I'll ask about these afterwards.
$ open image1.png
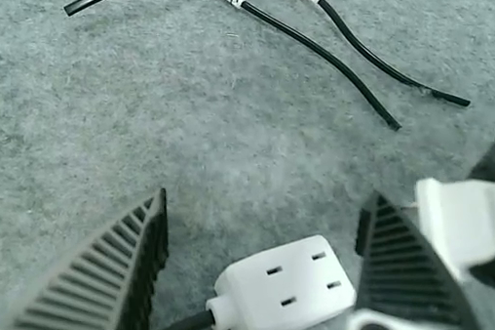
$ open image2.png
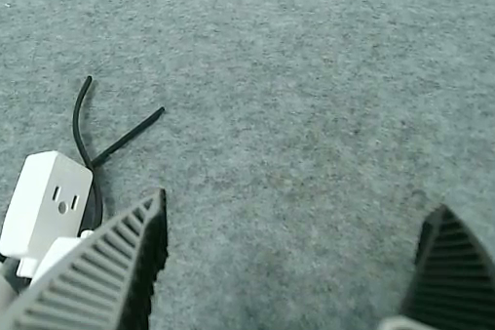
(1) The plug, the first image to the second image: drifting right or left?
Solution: Left.
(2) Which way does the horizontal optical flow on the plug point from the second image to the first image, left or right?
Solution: Right.
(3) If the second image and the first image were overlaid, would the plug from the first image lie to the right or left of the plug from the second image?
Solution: Right.
